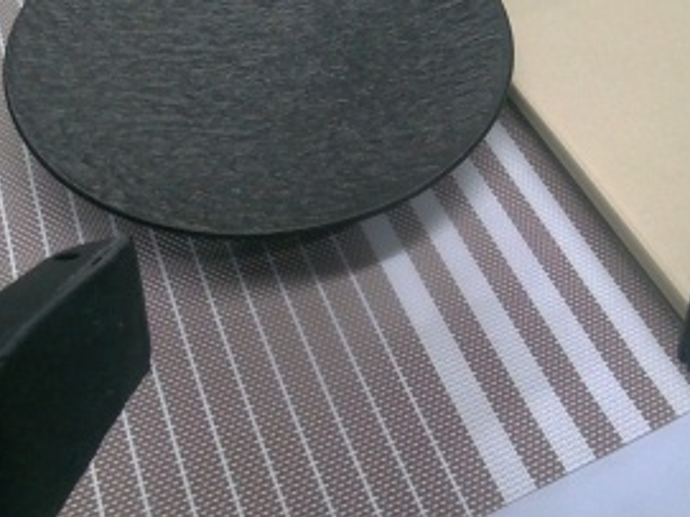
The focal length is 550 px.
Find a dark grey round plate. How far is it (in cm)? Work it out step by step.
Position in the image: (250, 118)
Edges: (14, 118), (495, 118)
Apparent size = 495 − 14 = 481 px
True size ≈ 18.4 cm
Distance from the camera = focal length × true size ÷ apparent size = 550 × 18.4 ÷ 481 = 21.0 cm
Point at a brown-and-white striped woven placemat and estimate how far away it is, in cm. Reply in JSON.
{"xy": [411, 362], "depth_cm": 19.2}
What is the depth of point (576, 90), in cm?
24.9
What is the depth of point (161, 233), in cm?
21.0
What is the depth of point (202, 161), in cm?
21.1
